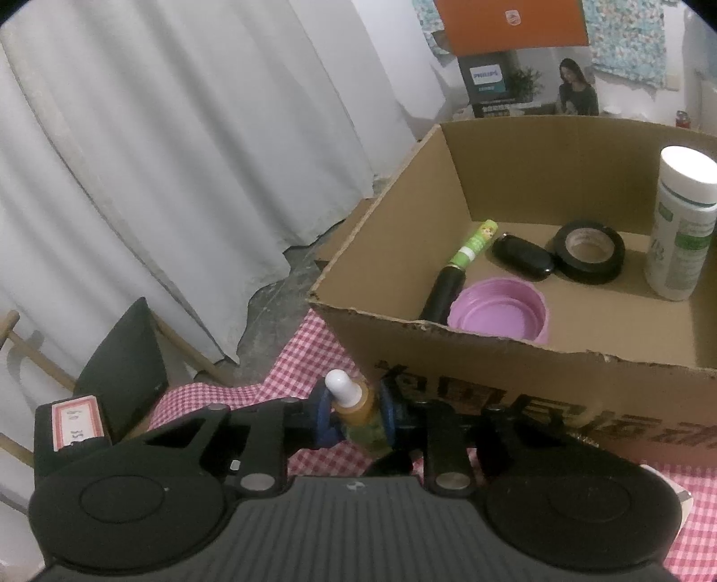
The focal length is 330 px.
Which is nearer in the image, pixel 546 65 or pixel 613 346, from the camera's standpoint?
pixel 613 346

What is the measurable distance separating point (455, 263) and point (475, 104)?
0.88m

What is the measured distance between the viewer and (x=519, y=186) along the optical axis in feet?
0.84

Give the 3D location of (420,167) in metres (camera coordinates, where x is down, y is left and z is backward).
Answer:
(-0.098, -0.045, -0.221)

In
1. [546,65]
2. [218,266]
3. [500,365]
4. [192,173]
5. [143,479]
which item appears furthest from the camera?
[218,266]

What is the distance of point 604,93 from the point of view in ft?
3.15

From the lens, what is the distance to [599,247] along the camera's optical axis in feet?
0.71

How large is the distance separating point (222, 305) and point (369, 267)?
38.07 inches

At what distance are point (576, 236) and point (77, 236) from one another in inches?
40.25

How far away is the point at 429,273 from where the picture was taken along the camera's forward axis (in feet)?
0.81

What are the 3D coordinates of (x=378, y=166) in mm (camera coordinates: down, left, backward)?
(-623, -97, -1410)

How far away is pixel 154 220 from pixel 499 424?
0.99 m

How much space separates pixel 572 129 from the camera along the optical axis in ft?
0.63

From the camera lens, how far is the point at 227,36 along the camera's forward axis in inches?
30.45

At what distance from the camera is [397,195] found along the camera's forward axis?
7.88 inches

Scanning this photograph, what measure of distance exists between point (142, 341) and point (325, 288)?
0.62m

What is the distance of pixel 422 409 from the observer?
0.10 m

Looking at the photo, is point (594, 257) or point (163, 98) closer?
point (594, 257)

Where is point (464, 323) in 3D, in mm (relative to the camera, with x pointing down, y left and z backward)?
(14, -78, -236)

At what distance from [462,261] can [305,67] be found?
1.18 metres

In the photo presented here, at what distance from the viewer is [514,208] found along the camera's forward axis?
0.905 ft

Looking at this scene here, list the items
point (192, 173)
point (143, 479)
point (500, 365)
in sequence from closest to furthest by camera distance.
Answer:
point (143, 479)
point (500, 365)
point (192, 173)
